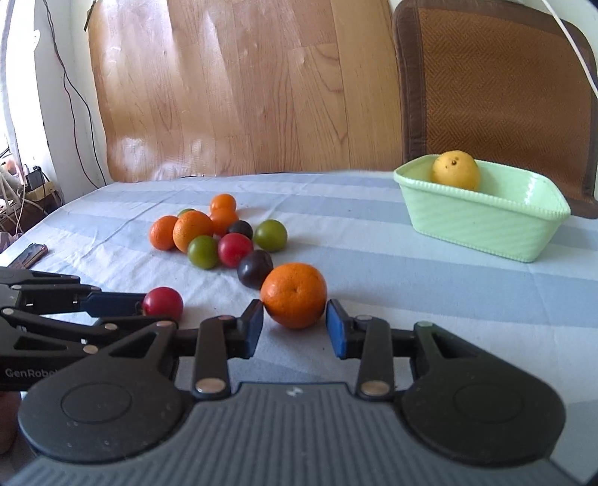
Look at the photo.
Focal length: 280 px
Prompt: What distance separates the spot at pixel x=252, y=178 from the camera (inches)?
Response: About 19.6 in

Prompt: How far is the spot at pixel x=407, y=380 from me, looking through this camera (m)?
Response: About 0.114 m

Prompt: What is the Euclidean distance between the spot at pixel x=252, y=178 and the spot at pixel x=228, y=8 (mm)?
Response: About 342 mm

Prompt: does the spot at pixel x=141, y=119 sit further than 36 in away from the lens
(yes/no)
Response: No

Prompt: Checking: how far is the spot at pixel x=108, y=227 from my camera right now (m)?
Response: About 0.360 m

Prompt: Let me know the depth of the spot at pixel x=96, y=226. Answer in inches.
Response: About 14.8 in

